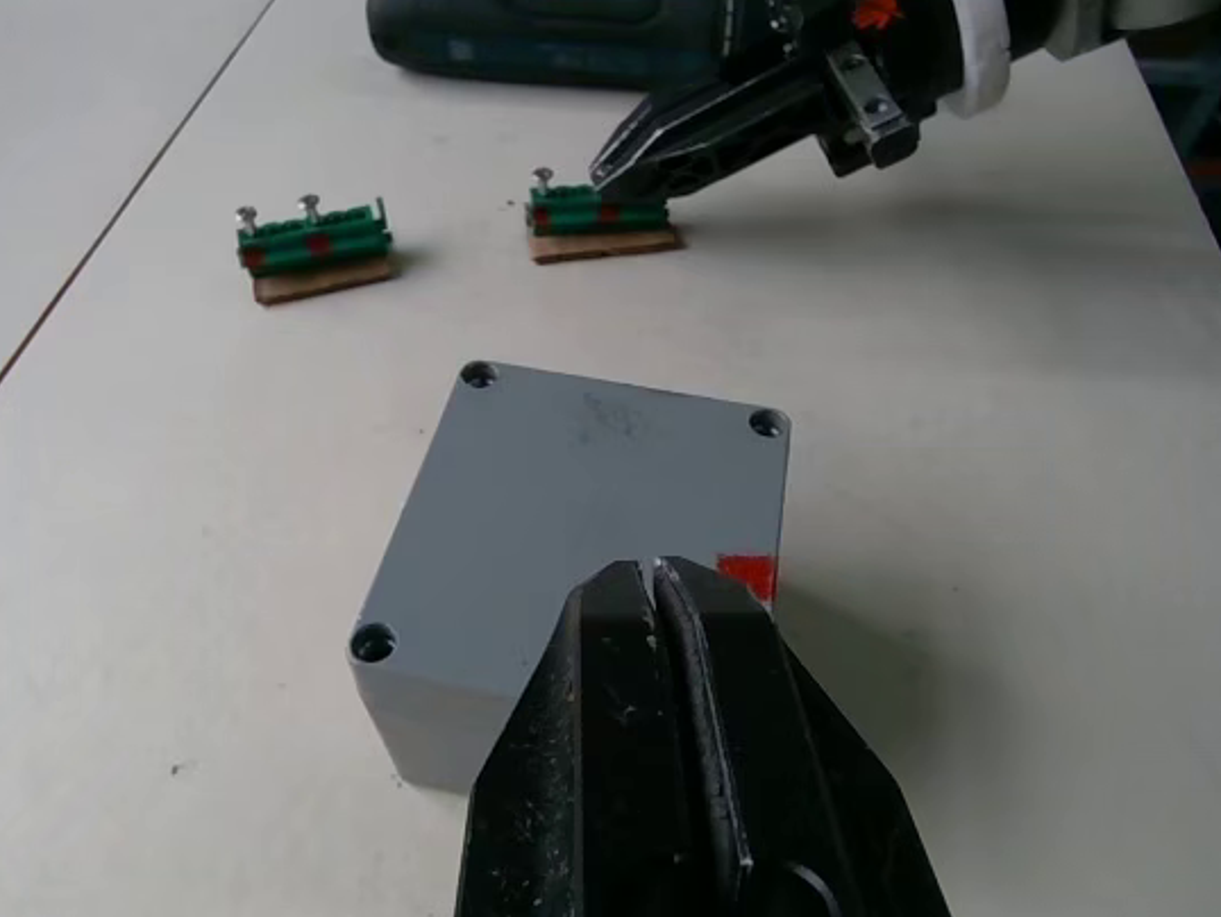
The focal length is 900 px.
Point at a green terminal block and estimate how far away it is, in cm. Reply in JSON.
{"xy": [305, 246], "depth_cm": 28.1}
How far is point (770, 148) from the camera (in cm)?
26.9
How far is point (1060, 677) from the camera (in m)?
0.203
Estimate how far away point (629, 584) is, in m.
0.087
